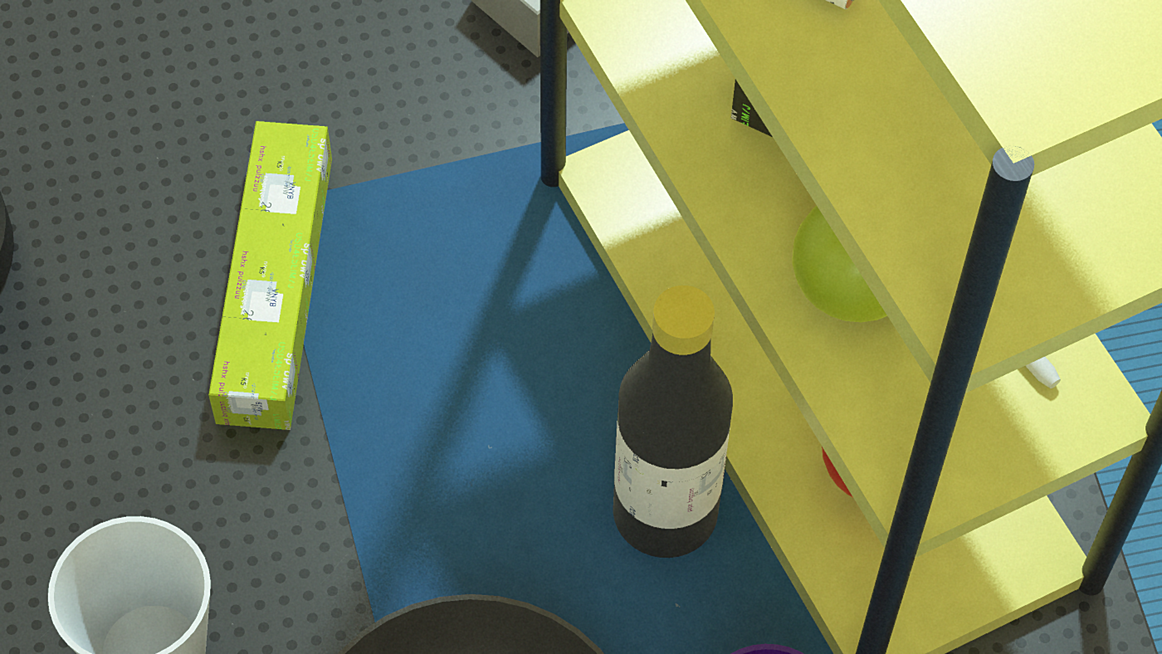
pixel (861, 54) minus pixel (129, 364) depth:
-0.34 m.
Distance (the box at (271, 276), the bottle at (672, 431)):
0.30 m.
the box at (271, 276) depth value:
1.51 m.
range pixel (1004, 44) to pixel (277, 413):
0.63 m.
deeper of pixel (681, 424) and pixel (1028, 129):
Pixel (681, 424).
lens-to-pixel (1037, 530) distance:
1.46 m.
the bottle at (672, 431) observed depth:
1.33 m.
